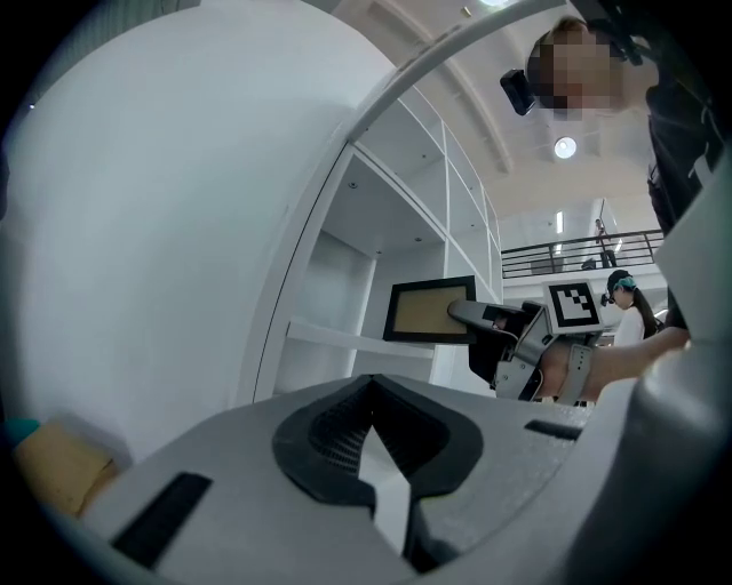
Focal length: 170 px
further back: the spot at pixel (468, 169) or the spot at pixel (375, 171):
The spot at pixel (468, 169)
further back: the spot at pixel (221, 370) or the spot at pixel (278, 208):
The spot at pixel (278, 208)
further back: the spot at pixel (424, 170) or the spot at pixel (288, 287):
The spot at pixel (424, 170)
